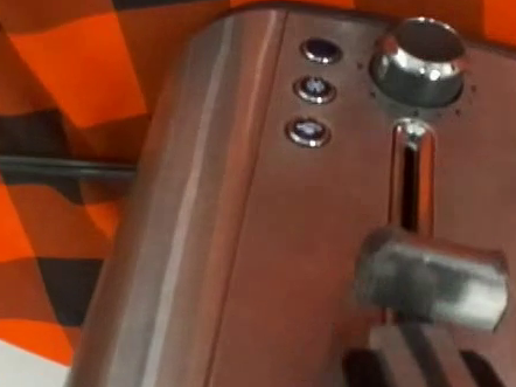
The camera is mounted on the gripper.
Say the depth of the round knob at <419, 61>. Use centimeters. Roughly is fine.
23
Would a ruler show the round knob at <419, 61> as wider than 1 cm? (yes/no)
yes
